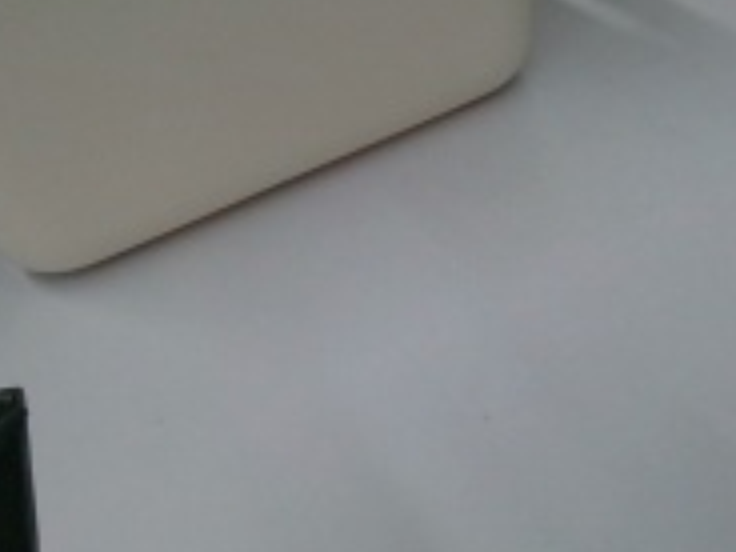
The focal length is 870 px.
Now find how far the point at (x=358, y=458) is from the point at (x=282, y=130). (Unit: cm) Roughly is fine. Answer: 14cm.
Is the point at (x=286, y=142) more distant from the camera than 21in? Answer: No.
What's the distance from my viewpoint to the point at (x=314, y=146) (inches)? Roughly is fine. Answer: 14in.
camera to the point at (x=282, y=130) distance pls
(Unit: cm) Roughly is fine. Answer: 34cm.
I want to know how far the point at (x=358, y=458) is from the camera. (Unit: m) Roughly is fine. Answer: 0.25m.
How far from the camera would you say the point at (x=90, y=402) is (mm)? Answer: 292mm.
